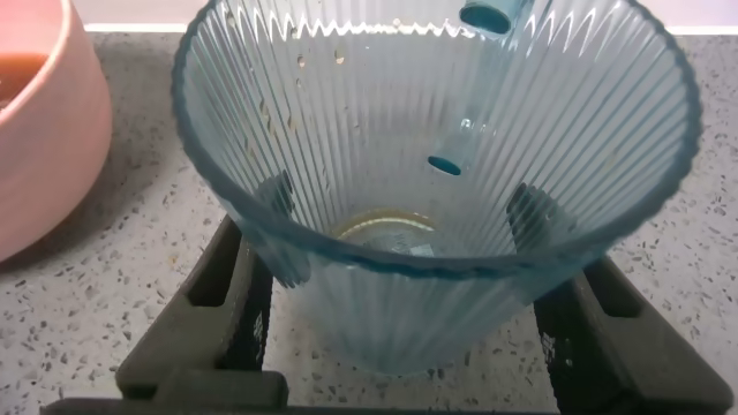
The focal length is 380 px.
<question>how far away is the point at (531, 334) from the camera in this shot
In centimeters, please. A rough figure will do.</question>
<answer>About 14cm.</answer>
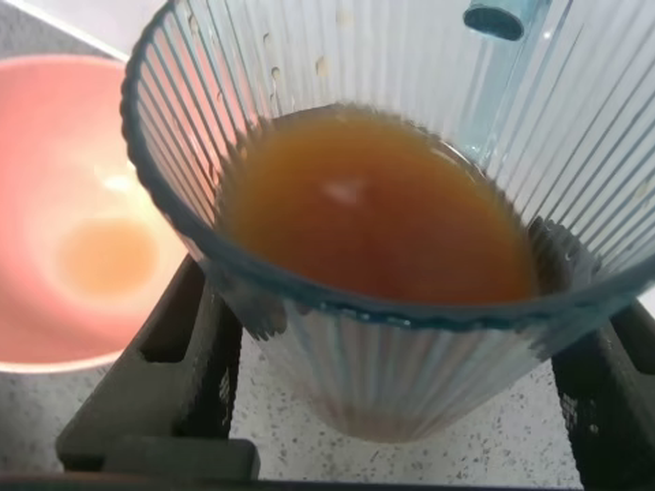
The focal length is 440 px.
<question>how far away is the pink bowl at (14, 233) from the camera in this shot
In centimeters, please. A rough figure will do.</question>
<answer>About 23cm.</answer>
